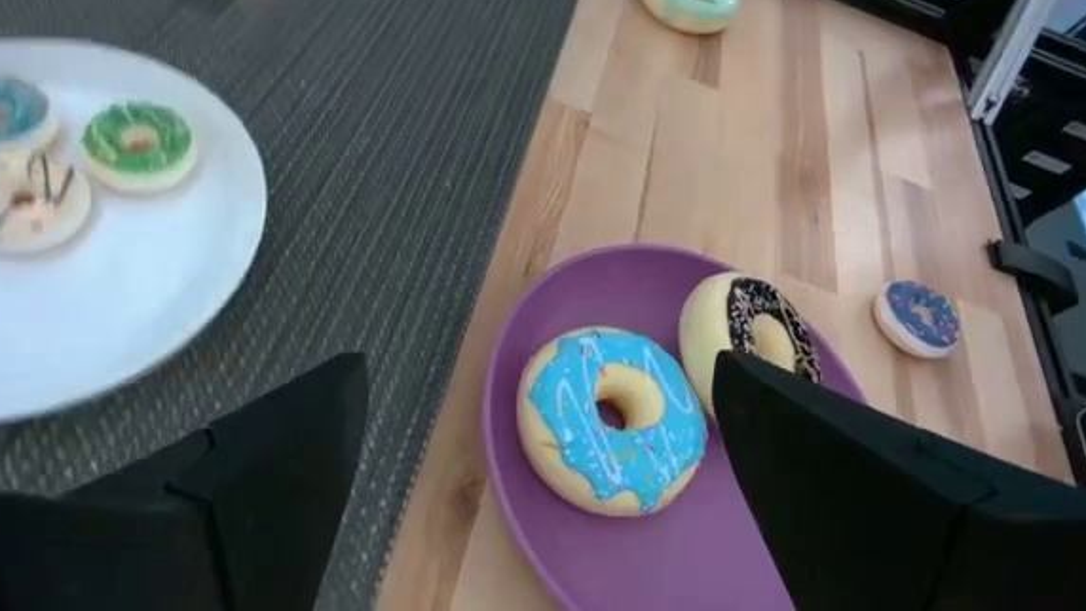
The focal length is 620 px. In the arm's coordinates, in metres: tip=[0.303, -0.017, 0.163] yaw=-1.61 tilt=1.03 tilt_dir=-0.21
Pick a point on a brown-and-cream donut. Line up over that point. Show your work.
Brown-and-cream donut: at (756, 331)
Spot straight below the gripper: (403, 580)
Offset right in the picture: about 0.145 m
Offset up in the picture: about 0.102 m
Picture right, in the arm's axes = (cos(yaw), sin(yaw)) = (cos(-1.61), sin(-1.61)) = (-0.039, -0.999)
Picture up, in the arm's axes = (-sin(yaw), cos(yaw)) = (0.999, -0.039)
Move = offset right * picture right + offset up * picture up = 0.145 * (-0.039, -0.999) + 0.102 * (0.999, -0.039) = (0.096, -0.149) m
New position = tip + move = (0.303, -0.017) + (0.096, -0.149) = (0.399, -0.166) m
Length of the move = sqrt(0.096^2 + (-0.149)^2) = 0.177 m
Lined up before moving (within 0.02 m)? 0.177 >= 0.02, so no
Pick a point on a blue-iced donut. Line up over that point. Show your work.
Blue-iced donut: at (610, 420)
Spot straight below the gripper: (403, 580)
Offset right in the picture: about 0.083 m
Offset up in the picture: about 0.065 m
Picture right, in the arm's axes = (cos(yaw), sin(yaw)) = (cos(-1.61), sin(-1.61)) = (-0.039, -0.999)
Picture up, in the arm's axes = (-sin(yaw), cos(yaw)) = (0.999, -0.039)
Move = offset right * picture right + offset up * picture up = 0.083 * (-0.039, -0.999) + 0.065 * (0.999, -0.039) = (0.062, -0.085) m
New position = tip + move = (0.303, -0.017) + (0.062, -0.085) = (0.365, -0.102) m
Length of the move = sqrt(0.062^2 + (-0.085)^2) = 0.105 m
Lined up before moving (within 0.02 m)? 0.105 >= 0.02, so no
